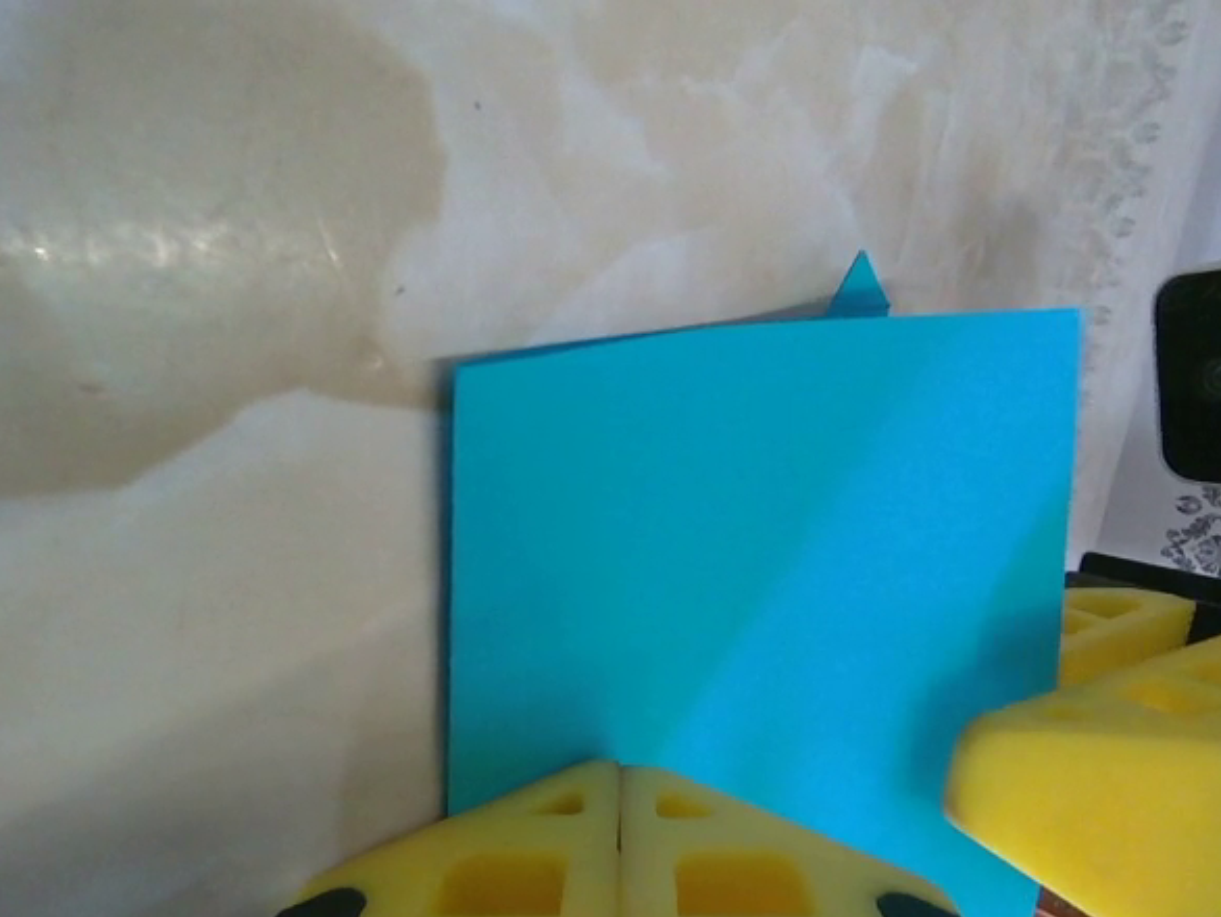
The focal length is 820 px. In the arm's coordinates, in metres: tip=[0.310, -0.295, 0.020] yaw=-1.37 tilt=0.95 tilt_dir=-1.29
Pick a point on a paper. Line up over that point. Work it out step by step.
Paper: at (759, 551)
Where the gripper would land: (582, 786)
Error right in the picture ≈ 0.020 m
Error up in the picture ≈ 0.027 m
Picture right, in the arm's axes = (cos(yaw), sin(yaw)) = (cos(-1.37), sin(-1.37)) = (0.199, -0.980)
Picture up, in the arm's axes = (-sin(yaw), cos(yaw)) = (0.980, 0.199)
Move = error right × picture right + error up × picture up = 0.020 × (0.199, -0.980) + 0.027 × (0.980, 0.199) = (0.030, -0.014) m
Goal = tip + move = (0.310, -0.295) + (0.030, -0.014) = (0.340, -0.309) m
Length of the move = √(0.030² + (-0.014)²) = 0.033 m
Lined up before moving (within 0.02 m)? 0.033 ≥ 0.02, so no
